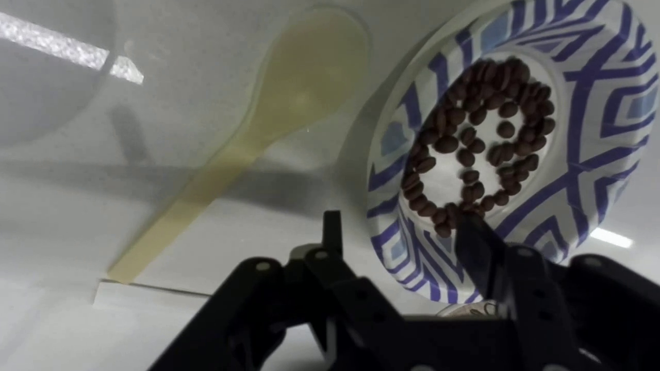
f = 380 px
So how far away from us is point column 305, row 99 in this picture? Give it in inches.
Depth: 6.3 in.
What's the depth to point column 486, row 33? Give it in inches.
Somewhere near 5.2 in.
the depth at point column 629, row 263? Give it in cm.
30.3 cm, roughly.
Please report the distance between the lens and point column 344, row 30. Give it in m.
About 0.153 m.
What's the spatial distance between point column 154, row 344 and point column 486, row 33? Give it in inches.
That's roughly 8.2 in.
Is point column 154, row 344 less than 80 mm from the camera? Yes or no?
No.
